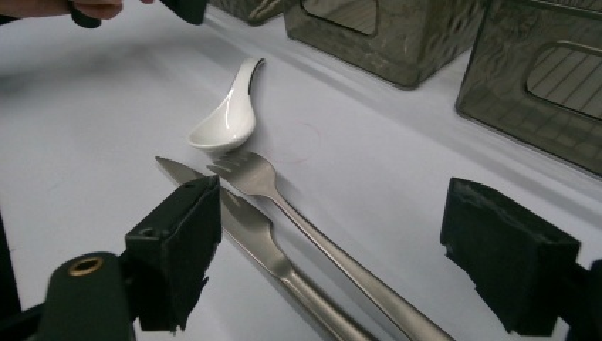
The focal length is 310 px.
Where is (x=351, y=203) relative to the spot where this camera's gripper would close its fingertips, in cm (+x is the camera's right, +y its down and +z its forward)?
(1.9, 1.2, 5.9)

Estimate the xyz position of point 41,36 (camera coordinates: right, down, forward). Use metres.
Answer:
(-0.328, -0.170, 0.389)

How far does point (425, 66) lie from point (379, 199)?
11.4 cm

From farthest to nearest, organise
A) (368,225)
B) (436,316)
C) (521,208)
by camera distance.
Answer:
1. (368,225)
2. (436,316)
3. (521,208)

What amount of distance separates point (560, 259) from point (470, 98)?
0.513ft

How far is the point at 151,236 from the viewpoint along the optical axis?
6.2 cm

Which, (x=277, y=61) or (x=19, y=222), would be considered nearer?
(x=19, y=222)

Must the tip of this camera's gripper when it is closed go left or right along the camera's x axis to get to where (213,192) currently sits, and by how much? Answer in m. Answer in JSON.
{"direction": "left", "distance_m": 0.033}

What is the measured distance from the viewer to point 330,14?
0.330m

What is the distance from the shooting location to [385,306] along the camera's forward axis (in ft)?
0.438

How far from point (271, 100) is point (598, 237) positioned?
0.685 ft

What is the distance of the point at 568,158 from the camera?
168mm

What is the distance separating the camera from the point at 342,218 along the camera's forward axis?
166 mm

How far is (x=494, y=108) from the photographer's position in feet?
0.609

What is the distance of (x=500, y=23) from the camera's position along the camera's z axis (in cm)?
15.8

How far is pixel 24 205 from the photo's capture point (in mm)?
202

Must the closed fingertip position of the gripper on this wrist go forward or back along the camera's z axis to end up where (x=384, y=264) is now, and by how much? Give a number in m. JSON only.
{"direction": "forward", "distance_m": 0.034}

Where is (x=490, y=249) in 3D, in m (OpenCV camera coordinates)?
(0.048, 0.020, 0.077)

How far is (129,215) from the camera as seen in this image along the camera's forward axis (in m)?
0.186

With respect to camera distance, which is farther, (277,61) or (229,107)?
(277,61)

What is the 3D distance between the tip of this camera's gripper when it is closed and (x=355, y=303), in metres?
0.060

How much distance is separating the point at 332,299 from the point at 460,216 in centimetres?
7.5

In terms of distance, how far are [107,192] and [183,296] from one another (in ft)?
0.542

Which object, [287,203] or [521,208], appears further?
[287,203]

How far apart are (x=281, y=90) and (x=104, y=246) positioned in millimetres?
164

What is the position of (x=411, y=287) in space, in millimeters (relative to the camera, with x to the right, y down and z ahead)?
(50, 53, 139)

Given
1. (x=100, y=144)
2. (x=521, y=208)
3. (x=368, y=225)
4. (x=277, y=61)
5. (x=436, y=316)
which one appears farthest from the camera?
(x=277, y=61)
